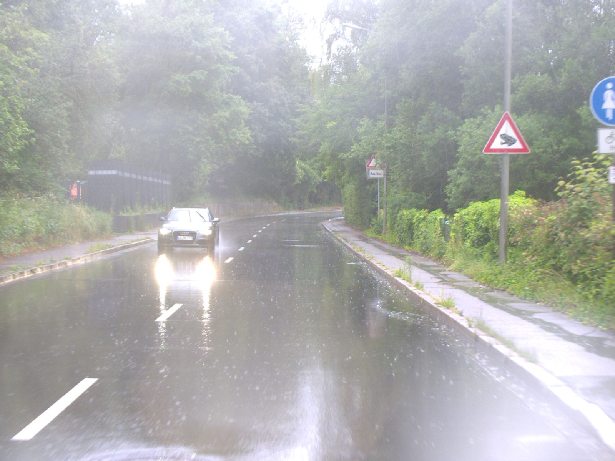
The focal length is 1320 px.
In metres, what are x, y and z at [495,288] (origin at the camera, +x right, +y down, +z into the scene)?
(3.34, 1.02, 23.38)

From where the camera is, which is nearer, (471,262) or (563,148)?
(471,262)

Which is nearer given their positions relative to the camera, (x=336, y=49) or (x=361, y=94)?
(x=361, y=94)

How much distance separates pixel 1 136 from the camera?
2930 centimetres

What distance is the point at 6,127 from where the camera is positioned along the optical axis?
3027cm

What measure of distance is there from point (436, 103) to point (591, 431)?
3782cm

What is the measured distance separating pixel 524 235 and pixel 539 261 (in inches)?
90.3

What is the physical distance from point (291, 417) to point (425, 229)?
3286 cm

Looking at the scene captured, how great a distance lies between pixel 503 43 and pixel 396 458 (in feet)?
122

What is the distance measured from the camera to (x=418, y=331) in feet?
165

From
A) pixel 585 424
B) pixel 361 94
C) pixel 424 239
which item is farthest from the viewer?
pixel 361 94

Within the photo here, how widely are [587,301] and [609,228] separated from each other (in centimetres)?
137

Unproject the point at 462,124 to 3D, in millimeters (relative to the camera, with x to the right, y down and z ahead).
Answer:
(5146, -3509, 43826)

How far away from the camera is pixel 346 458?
8116 millimetres

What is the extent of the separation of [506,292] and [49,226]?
19623 mm

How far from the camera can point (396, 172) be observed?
174 feet

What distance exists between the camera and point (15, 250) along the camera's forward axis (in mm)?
31095

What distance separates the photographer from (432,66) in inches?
1823

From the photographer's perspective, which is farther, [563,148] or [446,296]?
[563,148]

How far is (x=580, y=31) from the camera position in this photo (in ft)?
128

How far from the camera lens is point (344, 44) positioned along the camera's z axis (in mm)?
69745

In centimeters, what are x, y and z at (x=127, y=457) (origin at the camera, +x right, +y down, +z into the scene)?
(-111, 139, 811)

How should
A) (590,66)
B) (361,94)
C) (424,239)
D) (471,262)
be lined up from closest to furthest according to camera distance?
(471,262)
(590,66)
(424,239)
(361,94)
